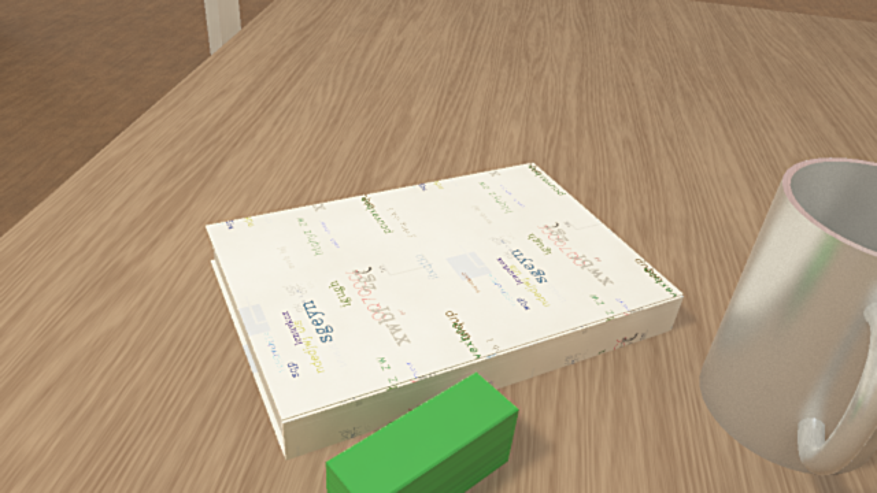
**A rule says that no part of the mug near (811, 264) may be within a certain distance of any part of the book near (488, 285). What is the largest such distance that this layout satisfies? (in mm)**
24

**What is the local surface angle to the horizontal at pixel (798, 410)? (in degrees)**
90

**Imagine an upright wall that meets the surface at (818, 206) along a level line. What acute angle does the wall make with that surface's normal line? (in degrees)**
90

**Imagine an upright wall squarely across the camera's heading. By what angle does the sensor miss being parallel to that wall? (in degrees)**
36

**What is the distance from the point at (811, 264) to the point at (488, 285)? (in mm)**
147

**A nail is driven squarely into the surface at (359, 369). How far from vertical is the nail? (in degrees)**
0

